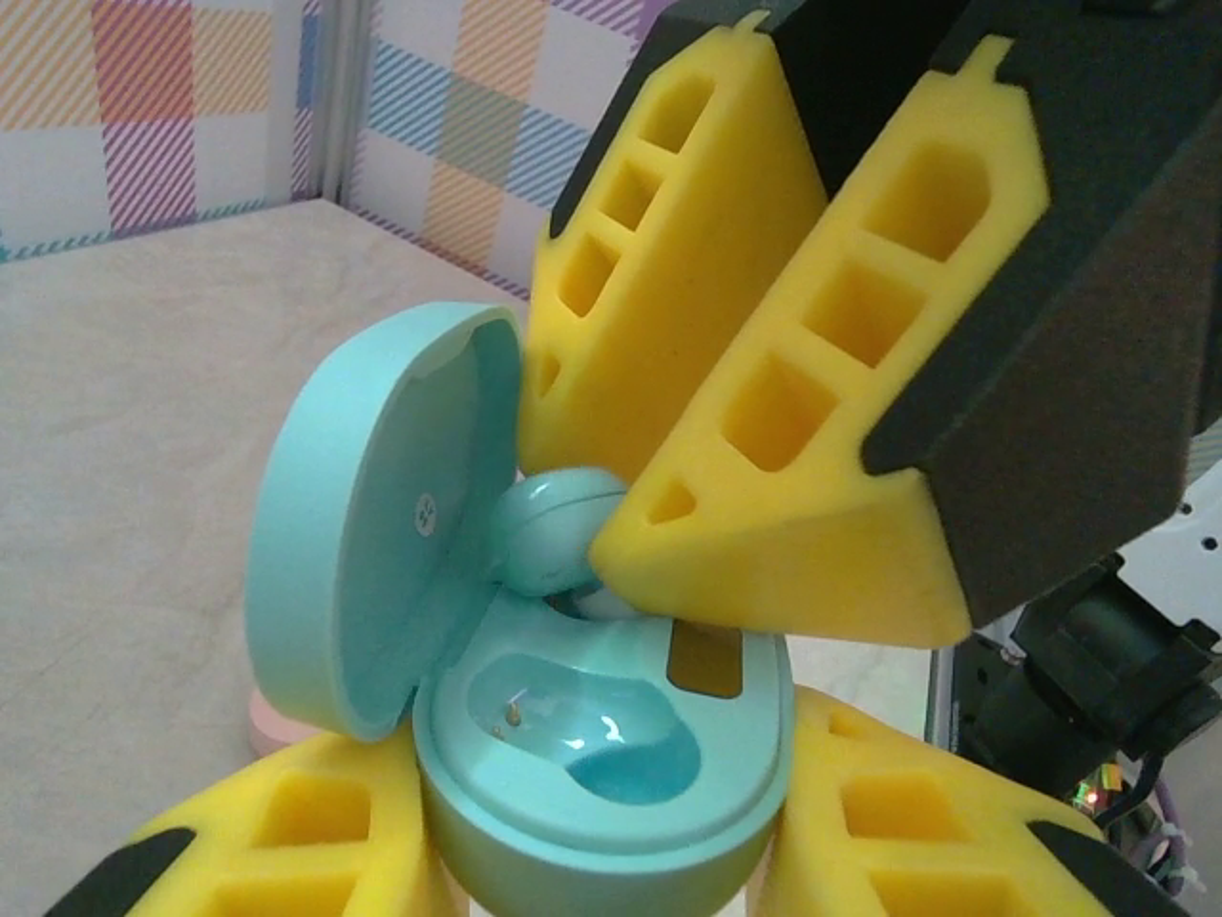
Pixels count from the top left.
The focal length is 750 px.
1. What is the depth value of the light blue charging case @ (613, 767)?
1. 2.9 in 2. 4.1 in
1
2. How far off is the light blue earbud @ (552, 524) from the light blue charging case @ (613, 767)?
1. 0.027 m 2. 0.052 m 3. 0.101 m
1
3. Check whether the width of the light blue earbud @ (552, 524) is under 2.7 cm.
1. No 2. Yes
2
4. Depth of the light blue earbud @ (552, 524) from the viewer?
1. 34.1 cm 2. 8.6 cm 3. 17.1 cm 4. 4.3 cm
2
